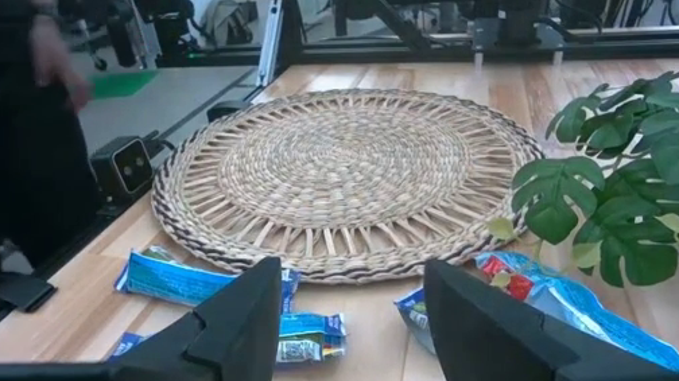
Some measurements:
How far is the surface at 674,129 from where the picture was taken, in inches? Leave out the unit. 10
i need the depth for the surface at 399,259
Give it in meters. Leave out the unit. 0.32
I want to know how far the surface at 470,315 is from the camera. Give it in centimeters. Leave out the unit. 8
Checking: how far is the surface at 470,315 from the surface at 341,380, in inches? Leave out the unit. 7
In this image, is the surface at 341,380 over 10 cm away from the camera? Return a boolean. True
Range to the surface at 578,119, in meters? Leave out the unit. 0.30
